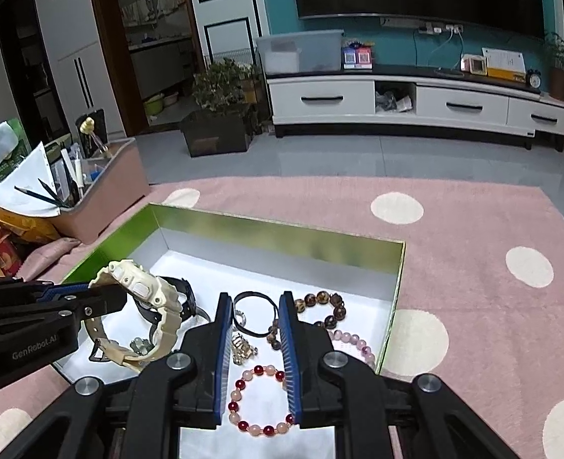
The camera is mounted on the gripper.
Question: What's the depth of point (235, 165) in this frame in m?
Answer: 1.63 m

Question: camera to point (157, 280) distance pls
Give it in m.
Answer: 0.16 m

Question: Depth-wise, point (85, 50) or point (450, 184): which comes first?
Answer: point (450, 184)

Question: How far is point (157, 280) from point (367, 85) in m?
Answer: 1.67 m

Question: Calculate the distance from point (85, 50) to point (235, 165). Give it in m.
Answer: 1.90 m

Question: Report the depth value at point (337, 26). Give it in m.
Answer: 1.61 m

